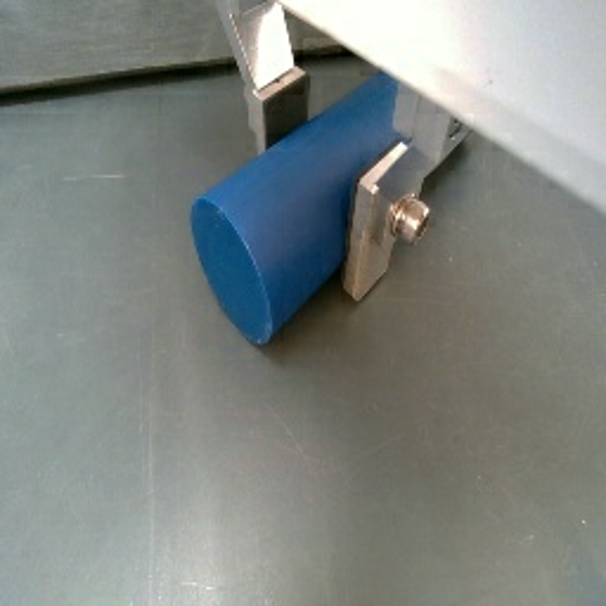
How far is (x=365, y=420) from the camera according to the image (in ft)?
0.380

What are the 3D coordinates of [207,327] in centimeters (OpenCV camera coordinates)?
(-3.2, 0.6, 13.4)

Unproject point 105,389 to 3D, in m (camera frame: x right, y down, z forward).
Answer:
(-0.063, 0.021, 0.121)

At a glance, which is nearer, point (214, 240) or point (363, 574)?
point (363, 574)

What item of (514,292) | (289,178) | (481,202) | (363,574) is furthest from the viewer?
(481,202)

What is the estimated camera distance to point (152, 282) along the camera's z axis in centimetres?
14.5

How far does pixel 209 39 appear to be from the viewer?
22.4 cm

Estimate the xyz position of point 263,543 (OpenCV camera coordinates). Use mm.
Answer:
(-8, 47, 98)

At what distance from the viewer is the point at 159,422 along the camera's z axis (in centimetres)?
11.6

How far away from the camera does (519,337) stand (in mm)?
131

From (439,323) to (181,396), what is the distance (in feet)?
0.303

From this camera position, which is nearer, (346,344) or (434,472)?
(434,472)

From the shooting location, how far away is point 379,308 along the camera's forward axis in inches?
5.43

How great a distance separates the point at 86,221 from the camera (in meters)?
0.164

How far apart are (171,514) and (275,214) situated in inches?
2.79

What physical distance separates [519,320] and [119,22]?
0.788ft

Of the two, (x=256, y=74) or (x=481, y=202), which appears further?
(x=481, y=202)

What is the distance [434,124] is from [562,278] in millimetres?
85

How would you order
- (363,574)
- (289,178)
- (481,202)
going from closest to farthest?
(363,574) < (289,178) < (481,202)

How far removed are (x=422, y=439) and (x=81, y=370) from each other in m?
0.113

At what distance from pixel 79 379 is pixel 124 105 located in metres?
0.144

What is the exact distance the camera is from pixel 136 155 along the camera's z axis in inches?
7.47

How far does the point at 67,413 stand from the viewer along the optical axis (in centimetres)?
11.7
